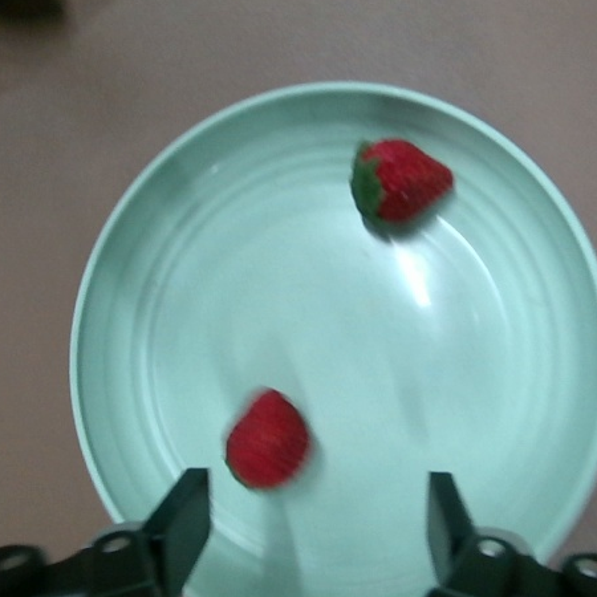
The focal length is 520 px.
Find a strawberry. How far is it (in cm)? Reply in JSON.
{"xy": [268, 443], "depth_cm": 18.7}
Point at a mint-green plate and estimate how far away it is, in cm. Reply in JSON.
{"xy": [450, 345], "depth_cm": 19.3}
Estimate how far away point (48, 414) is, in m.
0.234
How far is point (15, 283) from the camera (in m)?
0.243
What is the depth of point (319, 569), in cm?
19.2
